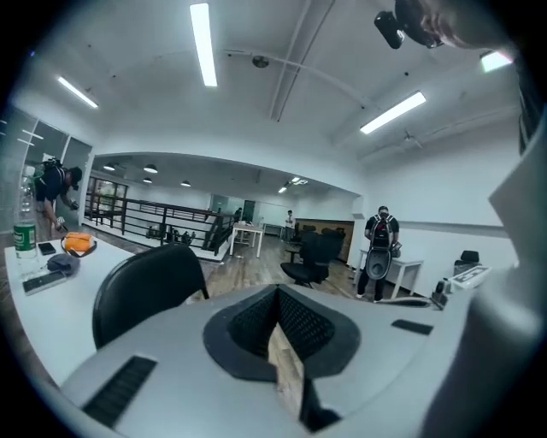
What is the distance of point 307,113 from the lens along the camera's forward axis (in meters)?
2.415

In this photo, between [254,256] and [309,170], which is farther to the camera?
[254,256]

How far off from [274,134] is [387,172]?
3102 millimetres

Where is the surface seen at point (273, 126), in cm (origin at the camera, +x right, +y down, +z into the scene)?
(-3.8, -233.5, 278.5)

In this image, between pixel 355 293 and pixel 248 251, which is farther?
pixel 248 251

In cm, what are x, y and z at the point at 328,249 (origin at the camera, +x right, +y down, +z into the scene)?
(78.3, 42.7, 180.4)

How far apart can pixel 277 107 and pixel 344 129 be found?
1.693 meters

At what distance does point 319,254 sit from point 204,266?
2087 mm

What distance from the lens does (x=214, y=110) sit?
8.046 feet

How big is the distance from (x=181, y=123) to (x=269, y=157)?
2454 millimetres

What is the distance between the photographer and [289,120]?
8.982 feet

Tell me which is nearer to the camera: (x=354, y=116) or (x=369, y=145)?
(x=354, y=116)

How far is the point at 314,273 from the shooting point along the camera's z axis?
1.569 meters

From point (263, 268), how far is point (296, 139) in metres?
3.179

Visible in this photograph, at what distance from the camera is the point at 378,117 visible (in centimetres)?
139.7

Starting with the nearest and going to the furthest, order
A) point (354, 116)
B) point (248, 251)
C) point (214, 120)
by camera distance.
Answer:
point (354, 116) < point (214, 120) < point (248, 251)

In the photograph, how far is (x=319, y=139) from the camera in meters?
3.033

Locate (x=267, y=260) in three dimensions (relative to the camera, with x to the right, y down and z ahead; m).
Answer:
(-0.201, 1.070, 3.357)

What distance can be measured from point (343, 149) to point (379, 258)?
306.6 centimetres

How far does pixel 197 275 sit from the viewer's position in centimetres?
40.7

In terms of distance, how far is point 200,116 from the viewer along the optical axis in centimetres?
241.9

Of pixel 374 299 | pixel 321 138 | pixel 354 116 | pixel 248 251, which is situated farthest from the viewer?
pixel 248 251

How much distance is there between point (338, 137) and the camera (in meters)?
2.792
